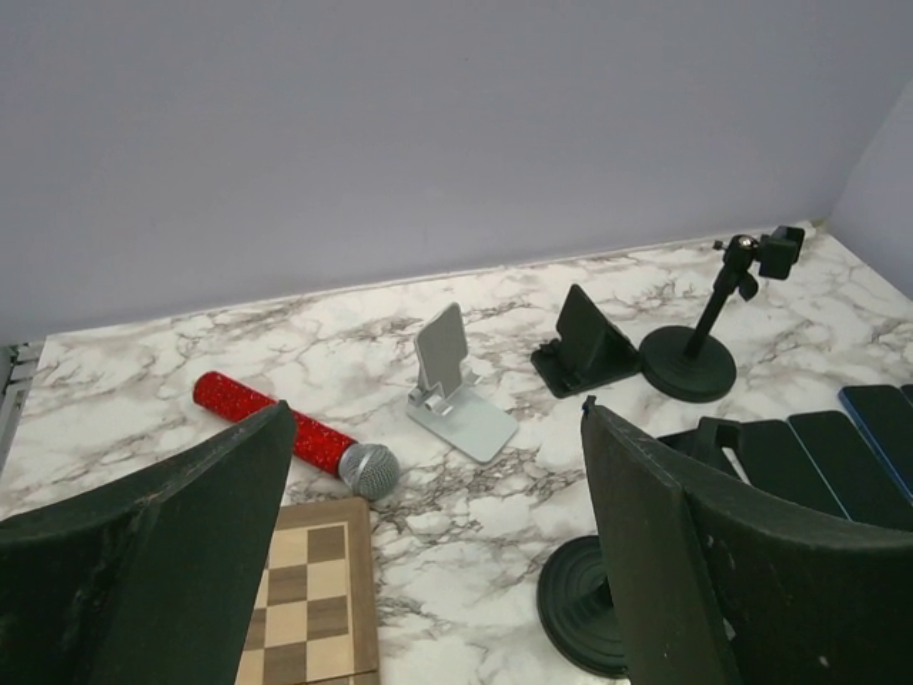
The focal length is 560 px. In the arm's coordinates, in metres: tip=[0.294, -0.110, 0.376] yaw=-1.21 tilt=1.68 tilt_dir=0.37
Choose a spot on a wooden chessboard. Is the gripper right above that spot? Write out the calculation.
Wooden chessboard: pixel (311, 634)
Going straight down, the gripper lands: below the picture
Offset right in the picture ≈ -0.089 m
Offset up in the picture ≈ 0.058 m
Picture right, in the arm's axes = (cos(yaw), sin(yaw)) = (cos(-1.21), sin(-1.21)) = (0.353, -0.936)
Picture up, in the arm's axes = (-sin(yaw), cos(yaw)) = (0.936, 0.353)
Move = offset right × picture right + offset up × picture up = -0.089 × (0.353, -0.936) + 0.058 × (0.936, 0.353) = (0.023, 0.104) m
Target = tip + move = (0.294, -0.110) + (0.023, 0.104) = (0.317, -0.006) m
Distance to move = √(0.023² + 0.104²) = 0.107 m
Lined up (within 0.02 m)? 0.107 ≥ 0.02, so no
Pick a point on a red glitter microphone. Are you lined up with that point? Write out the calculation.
Red glitter microphone: pixel (368, 467)
Going straight down, the gripper lands: below the picture
Offset right in the picture ≈ -0.060 m
Offset up in the picture ≈ 0.190 m
Picture right, in the arm's axes = (cos(yaw), sin(yaw)) = (cos(-1.21), sin(-1.21)) = (0.353, -0.936)
Picture up, in the arm's axes = (-sin(yaw), cos(yaw)) = (0.936, 0.353)
Move = offset right × picture right + offset up × picture up = -0.060 × (0.353, -0.936) + 0.190 × (0.936, 0.353) = (0.157, 0.123) m
Target = tip + move = (0.294, -0.110) + (0.157, 0.123) = (0.451, 0.013) m
Distance to move = √(0.157² + 0.123²) = 0.199 m
Lined up (within 0.02 m)? 0.199 ≥ 0.02, so no
